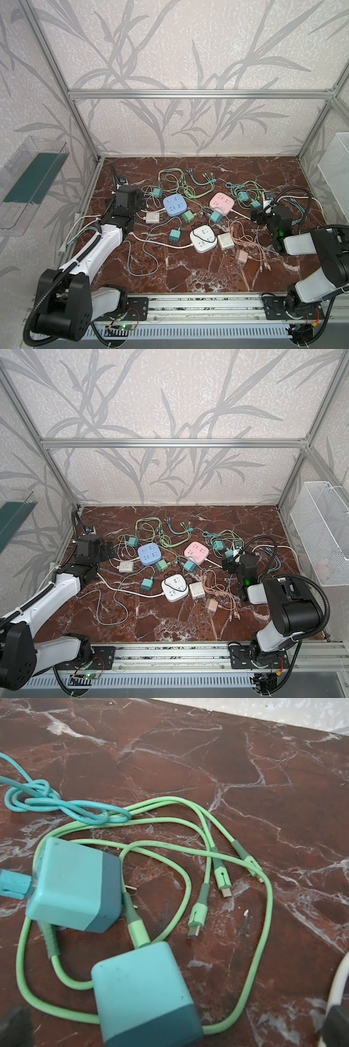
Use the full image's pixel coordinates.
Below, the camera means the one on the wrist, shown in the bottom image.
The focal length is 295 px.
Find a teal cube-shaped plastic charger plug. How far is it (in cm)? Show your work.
Location: (146, 1007)
Opposite edges: (100, 1025), (190, 994)
Apparent size = sqrt((190 - 100)**2 + (1025 - 994)**2) = 95 px
Real size ~ 4.0 cm
Distance from the camera = focal length * real size / apparent size = 295 * 4.0 / 95 = 12.4 cm
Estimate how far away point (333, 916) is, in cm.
20.9
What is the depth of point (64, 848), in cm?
16.5
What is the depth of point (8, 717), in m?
0.310
